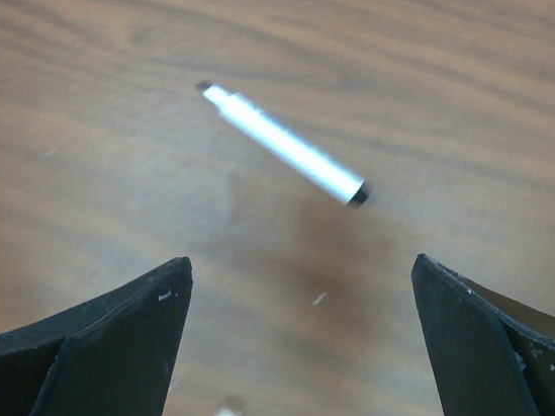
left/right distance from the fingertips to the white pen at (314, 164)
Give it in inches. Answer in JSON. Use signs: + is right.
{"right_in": 0.3}
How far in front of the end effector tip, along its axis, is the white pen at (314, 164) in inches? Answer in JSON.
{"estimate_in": 3.1}
